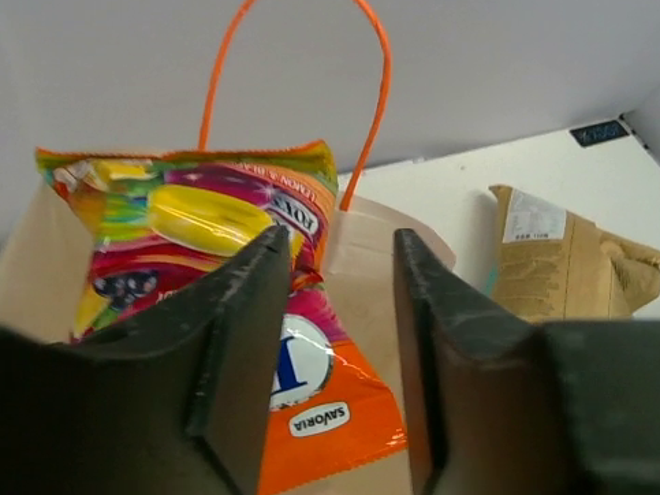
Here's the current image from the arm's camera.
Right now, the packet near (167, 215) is 8.3 cm from the gripper tips.
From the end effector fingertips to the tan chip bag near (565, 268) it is 39.3 cm.
